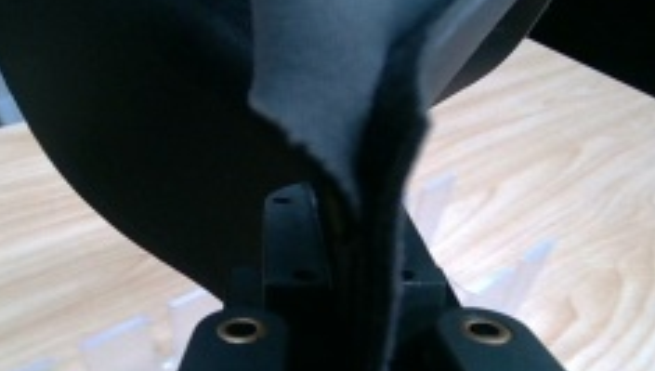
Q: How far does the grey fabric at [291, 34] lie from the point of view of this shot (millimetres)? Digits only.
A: 69
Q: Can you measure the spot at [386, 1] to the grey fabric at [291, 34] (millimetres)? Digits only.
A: 11
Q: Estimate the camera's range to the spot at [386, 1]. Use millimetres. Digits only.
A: 70
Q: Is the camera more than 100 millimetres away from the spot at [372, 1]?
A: no
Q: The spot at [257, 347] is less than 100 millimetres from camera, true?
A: yes
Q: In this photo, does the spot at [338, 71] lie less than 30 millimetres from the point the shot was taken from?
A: no
